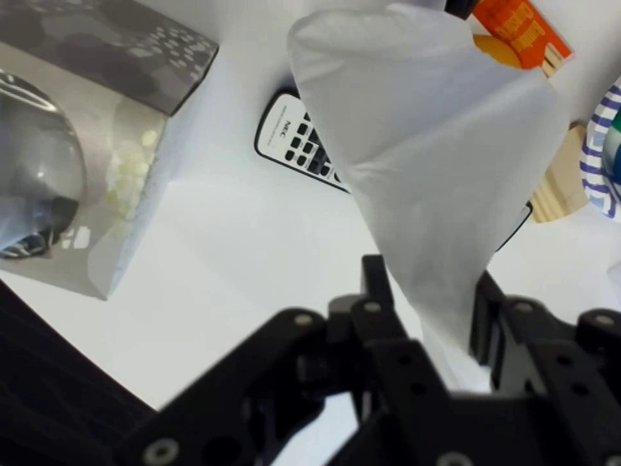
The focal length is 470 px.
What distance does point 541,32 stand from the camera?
29.6 centimetres

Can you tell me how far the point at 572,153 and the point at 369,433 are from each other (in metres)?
0.32

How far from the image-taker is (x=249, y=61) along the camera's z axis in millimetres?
309

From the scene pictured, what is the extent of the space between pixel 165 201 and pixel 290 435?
287mm

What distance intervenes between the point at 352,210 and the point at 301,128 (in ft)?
0.28

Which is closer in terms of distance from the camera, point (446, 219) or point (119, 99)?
point (446, 219)

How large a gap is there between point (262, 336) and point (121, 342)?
39.8 centimetres

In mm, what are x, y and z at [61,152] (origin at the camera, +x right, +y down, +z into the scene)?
(-99, -32, 194)

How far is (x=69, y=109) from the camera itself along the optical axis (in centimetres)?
18.5

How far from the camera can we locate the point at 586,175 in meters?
0.34

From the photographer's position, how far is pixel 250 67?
0.31 meters

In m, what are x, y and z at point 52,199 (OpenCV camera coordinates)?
(-0.108, -0.014, 0.205)

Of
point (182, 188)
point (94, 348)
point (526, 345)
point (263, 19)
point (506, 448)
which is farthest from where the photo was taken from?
point (94, 348)

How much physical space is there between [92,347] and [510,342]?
17.59 inches

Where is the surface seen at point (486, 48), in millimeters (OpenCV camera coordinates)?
(112, -117, 297)

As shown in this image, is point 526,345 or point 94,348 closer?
point 526,345

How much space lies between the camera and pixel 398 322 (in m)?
0.12

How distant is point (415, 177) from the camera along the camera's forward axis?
0.16m

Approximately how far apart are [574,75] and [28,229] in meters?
0.33

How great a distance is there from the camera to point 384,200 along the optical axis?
164 mm

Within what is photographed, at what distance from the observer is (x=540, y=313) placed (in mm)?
122

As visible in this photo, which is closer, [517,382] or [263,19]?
[517,382]

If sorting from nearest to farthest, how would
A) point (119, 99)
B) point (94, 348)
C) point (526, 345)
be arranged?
point (526, 345), point (119, 99), point (94, 348)
